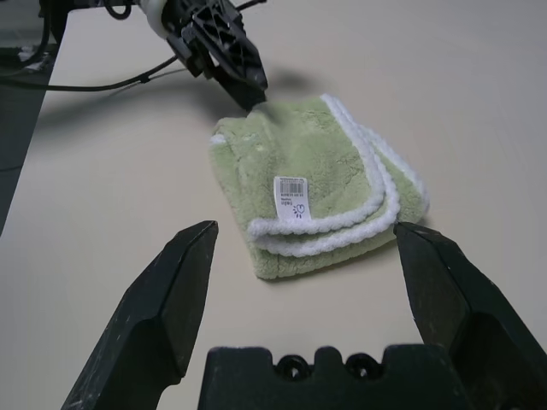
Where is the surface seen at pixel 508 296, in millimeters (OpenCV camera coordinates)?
(163, 62, 228)

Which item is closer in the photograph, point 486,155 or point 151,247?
point 151,247

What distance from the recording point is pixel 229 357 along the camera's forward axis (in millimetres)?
64

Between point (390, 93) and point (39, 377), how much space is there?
406mm

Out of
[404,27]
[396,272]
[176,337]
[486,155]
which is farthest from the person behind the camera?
[404,27]

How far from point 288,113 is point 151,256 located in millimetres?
168

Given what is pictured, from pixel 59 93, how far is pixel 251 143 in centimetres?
25.6

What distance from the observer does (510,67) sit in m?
0.454

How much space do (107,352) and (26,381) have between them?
0.164 meters

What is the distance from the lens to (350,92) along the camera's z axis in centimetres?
38.8

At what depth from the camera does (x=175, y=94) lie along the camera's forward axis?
0.375m

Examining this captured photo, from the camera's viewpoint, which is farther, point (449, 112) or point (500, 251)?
point (449, 112)

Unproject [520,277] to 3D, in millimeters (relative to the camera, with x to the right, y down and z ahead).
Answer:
(179, 50, 237)

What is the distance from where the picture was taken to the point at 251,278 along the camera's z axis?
22.8 cm

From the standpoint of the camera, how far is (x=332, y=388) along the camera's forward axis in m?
0.057

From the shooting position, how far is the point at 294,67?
422 mm

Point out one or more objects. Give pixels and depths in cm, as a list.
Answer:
- small white barcode label (291, 199): 23.0 cm

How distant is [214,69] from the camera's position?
324mm
